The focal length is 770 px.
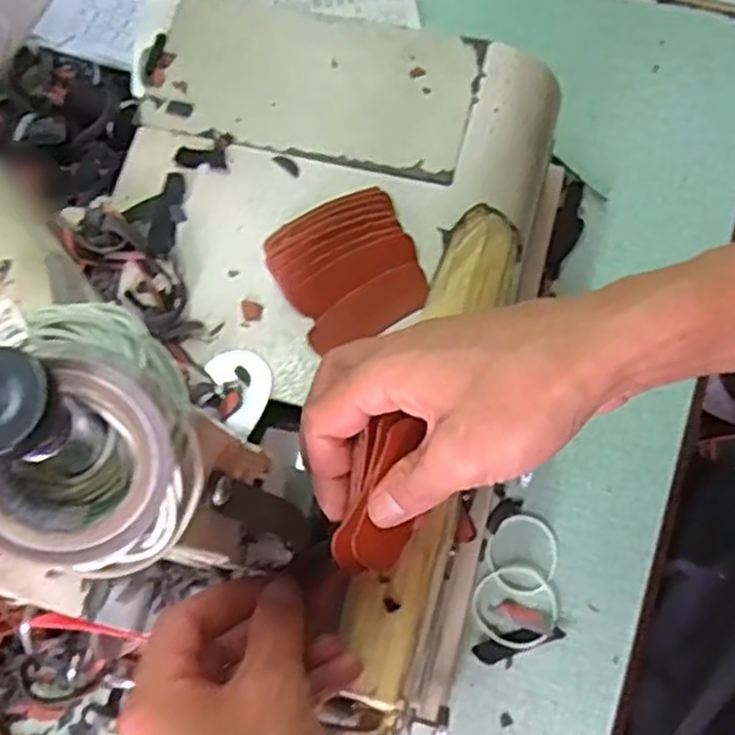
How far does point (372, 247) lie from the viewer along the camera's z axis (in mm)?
380

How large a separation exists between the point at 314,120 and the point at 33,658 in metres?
0.377

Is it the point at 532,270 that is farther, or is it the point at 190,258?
the point at 532,270

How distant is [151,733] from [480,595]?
0.256 m

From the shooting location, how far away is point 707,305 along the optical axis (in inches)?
9.90

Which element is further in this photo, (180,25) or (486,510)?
(486,510)

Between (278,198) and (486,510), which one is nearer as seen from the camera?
(278,198)

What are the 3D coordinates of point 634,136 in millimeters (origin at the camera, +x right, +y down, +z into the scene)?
(193, -167, 554)

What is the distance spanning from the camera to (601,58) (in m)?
0.571

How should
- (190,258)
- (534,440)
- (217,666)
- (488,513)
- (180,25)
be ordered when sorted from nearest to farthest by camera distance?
(534,440), (217,666), (190,258), (180,25), (488,513)

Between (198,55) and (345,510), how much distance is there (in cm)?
27.3

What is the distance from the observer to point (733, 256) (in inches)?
10.08

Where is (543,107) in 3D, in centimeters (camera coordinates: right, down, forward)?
(9.7, -14.3, 42.3)

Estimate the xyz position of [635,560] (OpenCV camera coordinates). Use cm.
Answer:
(16.8, 12.1, 47.8)

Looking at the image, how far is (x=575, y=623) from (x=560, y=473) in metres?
0.093

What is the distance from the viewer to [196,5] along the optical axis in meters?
0.445

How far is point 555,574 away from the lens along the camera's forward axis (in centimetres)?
48.1

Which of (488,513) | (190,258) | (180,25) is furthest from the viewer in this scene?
(488,513)

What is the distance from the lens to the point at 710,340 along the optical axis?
10.25 inches

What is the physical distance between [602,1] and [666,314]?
1.403 feet

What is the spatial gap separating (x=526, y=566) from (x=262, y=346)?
0.227 meters

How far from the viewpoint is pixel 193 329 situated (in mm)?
390

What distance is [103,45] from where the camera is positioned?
0.597 meters
